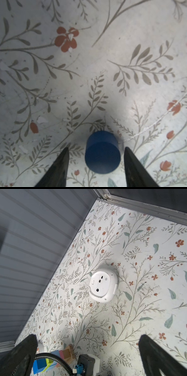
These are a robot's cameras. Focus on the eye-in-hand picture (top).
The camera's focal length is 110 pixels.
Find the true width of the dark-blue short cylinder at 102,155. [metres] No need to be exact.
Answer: 0.03 metres
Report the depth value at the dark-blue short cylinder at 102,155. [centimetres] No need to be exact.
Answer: 9 centimetres
